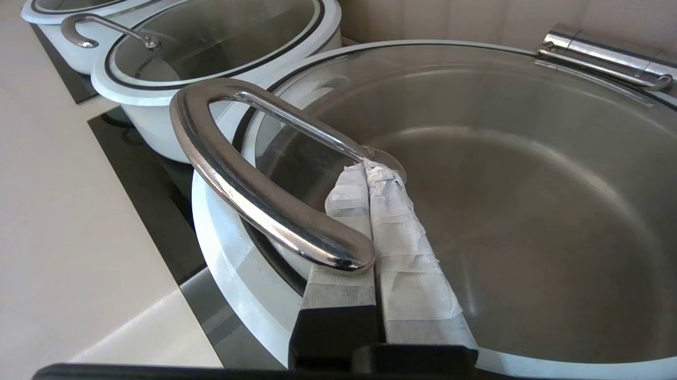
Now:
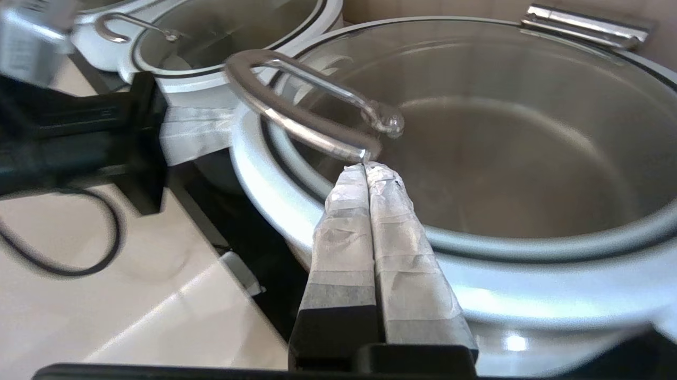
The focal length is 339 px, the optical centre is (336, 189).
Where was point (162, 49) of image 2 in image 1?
[141, 56]
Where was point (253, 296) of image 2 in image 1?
[221, 350]
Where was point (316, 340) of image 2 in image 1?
on the gripper
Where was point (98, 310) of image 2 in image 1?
[37, 357]
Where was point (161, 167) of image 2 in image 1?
moved
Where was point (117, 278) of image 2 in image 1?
[65, 317]
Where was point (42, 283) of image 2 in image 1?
out of view
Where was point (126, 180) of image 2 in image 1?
moved
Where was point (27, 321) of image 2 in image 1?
out of view
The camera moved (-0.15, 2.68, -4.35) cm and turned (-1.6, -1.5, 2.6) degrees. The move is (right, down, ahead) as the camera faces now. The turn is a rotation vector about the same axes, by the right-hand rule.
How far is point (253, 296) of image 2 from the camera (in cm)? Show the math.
In image 1: (221, 350)
Lens distortion: small
Corrected for the turn = (221, 350) rotated by (1.6, 1.5, -2.6) degrees = (239, 342)
Parallax in y = 342 - 296 = 46 px
Pixels from centre = 342 - 189 = 153 px
Depth = (focal length · move down - pixels from centre · move ahead) / parallax = (339 · 2.68 - 153 · (-4.35)) / 46 = (908.52 - (-665.55)) / 46 = 1574.07 / 46 = 34.2 cm
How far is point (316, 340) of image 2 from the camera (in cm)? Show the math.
In image 1: it moves with the camera, so can't triangulate
Depth ≈ 6.6 cm
